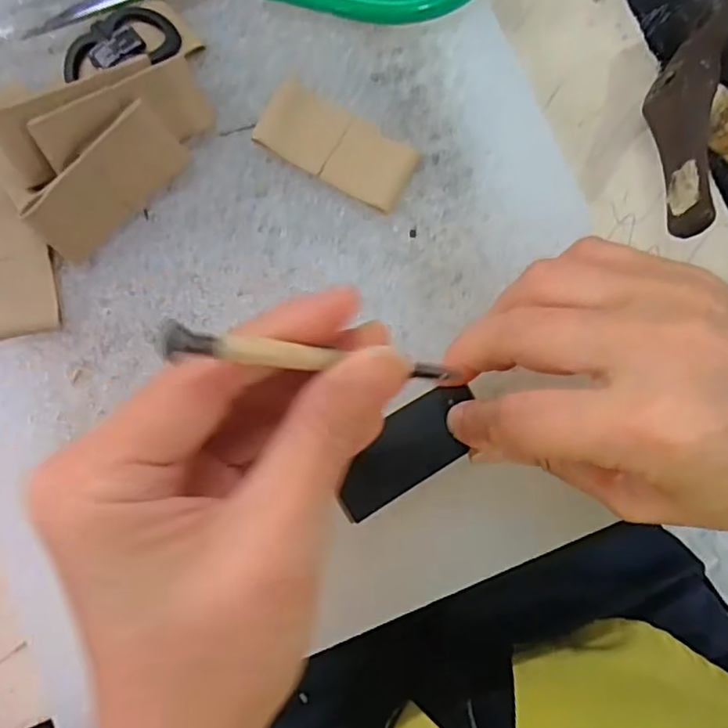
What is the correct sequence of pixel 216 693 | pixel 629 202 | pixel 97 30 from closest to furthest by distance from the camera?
1. pixel 216 693
2. pixel 97 30
3. pixel 629 202

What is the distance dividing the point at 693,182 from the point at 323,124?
5.43 inches

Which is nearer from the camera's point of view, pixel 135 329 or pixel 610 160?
pixel 135 329

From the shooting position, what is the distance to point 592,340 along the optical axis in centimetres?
17.2

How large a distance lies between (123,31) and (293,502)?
0.199m

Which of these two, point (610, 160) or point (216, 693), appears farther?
point (610, 160)

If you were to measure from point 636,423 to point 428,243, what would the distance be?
4.30 inches

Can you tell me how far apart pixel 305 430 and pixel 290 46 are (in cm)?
17.8

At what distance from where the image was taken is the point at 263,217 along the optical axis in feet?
0.773

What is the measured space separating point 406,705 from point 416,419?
201 mm

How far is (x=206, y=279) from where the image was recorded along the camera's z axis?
233 millimetres

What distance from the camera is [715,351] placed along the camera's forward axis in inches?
6.33

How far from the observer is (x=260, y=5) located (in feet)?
0.807

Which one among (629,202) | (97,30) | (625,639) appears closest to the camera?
(97,30)

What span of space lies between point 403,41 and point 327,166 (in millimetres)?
63

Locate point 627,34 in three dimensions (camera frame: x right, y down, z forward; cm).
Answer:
(11.5, -14.4, 26.3)

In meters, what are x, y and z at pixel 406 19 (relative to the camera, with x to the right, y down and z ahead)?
(0.017, -0.139, 0.243)

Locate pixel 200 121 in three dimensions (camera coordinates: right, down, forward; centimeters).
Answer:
(-6.4, -9.4, 23.4)

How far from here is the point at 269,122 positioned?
0.764ft

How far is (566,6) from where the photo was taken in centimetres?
26.6

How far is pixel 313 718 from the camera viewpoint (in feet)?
1.067

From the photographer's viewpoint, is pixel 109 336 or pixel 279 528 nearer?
pixel 279 528

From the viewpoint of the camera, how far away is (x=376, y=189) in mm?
230
